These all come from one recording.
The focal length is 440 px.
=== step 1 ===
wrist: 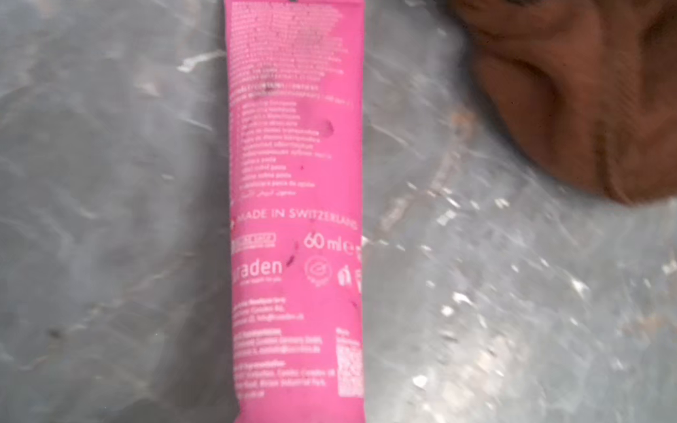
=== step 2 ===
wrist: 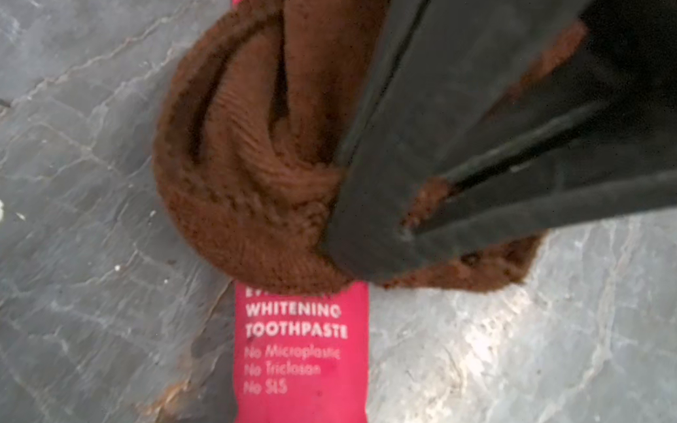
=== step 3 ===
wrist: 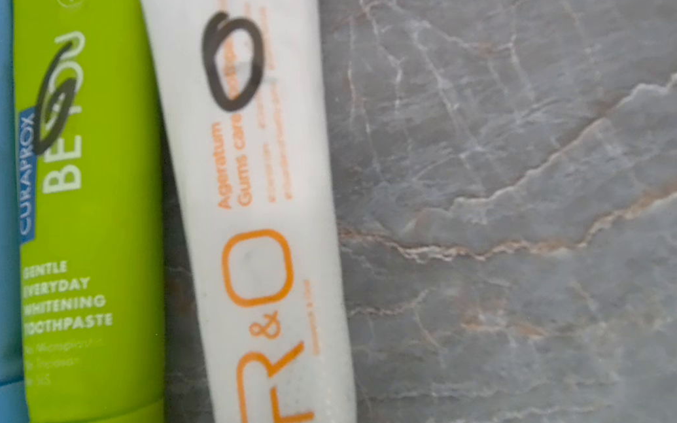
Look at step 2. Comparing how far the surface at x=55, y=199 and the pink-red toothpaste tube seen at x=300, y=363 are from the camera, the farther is the surface at x=55, y=199.
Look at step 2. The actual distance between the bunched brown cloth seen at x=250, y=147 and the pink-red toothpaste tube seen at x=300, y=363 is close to 0.041 meters.
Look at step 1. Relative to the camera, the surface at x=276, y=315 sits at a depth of 0.092 meters.
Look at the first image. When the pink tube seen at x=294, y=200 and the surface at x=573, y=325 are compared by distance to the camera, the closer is the pink tube seen at x=294, y=200.
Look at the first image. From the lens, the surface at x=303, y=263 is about 0.097 meters away.
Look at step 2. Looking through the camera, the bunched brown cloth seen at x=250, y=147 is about 0.085 meters away.
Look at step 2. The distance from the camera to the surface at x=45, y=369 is 0.103 meters.
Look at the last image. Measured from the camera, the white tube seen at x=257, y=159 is 0.087 meters away.
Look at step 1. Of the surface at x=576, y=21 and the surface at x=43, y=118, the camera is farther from the surface at x=576, y=21.
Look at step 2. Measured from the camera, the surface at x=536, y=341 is 0.133 meters away.
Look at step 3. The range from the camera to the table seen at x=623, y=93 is 0.114 meters.
